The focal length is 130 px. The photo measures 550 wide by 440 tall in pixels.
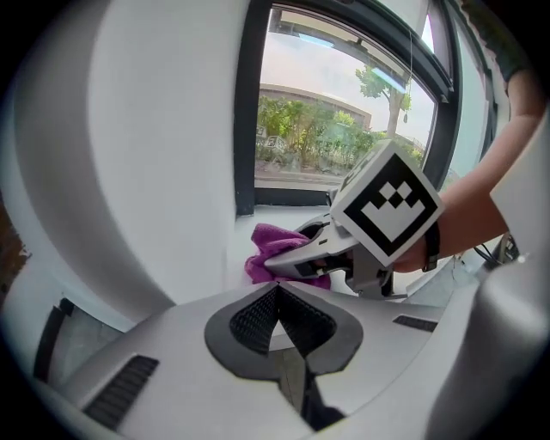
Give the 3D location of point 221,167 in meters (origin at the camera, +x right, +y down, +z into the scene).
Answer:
(-0.069, -0.065, 0.150)

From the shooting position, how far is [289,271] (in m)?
0.143

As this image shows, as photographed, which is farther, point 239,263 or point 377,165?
point 239,263

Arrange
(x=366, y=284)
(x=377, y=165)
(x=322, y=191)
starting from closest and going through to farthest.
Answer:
1. (x=377, y=165)
2. (x=366, y=284)
3. (x=322, y=191)

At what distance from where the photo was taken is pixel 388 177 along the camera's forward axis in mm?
61

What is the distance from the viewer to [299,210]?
0.353m

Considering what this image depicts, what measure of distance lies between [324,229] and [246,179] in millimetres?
192

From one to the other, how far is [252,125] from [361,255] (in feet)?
0.832

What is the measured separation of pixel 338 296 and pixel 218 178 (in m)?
0.160

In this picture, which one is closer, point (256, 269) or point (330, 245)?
point (330, 245)

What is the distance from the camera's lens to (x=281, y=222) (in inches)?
12.00

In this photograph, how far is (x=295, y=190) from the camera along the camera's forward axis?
346 millimetres

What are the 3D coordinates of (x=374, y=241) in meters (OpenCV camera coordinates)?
(0.065, 0.015, 0.074)

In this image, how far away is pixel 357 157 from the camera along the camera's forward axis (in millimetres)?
413

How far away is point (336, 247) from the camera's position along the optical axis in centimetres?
9.6

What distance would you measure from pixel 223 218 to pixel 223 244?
36mm

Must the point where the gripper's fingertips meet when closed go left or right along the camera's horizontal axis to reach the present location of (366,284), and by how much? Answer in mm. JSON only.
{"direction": "right", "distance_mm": 69}

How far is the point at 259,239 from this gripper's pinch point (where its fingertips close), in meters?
0.072

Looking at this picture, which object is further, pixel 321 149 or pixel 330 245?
pixel 321 149

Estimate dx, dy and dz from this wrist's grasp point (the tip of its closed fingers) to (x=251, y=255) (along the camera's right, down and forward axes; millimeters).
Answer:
(-51, 12, 109)

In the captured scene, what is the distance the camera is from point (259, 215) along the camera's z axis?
31.5 cm

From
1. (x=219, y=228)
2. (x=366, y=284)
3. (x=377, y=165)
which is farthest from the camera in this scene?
(x=219, y=228)

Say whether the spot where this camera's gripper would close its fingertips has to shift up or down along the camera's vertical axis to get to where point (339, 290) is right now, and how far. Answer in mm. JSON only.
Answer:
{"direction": "down", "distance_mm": 62}

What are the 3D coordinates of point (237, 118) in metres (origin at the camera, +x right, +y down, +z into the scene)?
(-0.068, -0.178, 0.192)

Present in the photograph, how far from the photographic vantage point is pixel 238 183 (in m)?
0.263

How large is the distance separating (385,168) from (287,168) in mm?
369

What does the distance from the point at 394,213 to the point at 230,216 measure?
0.230m
